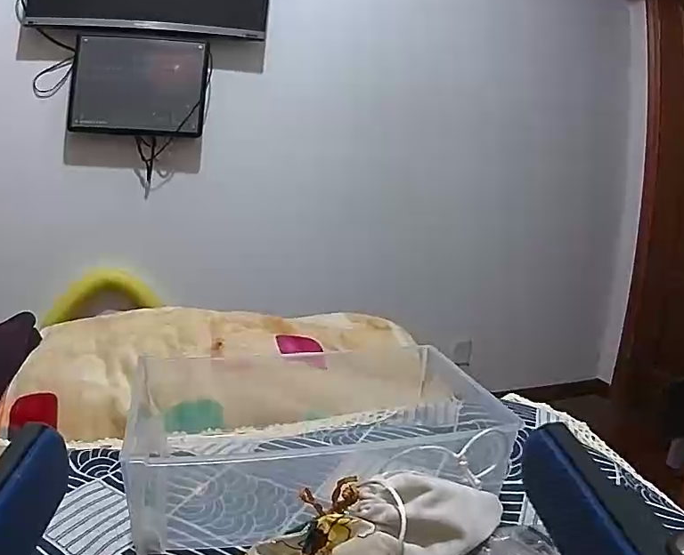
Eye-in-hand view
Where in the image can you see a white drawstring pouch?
(439, 521)
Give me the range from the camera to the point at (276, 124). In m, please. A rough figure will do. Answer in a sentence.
Judging by eye, the point at (276, 124) is 1.6 m from the camera.
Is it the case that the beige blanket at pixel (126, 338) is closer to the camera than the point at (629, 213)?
yes
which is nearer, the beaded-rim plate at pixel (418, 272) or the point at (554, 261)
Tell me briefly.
I don't see a beaded-rim plate.
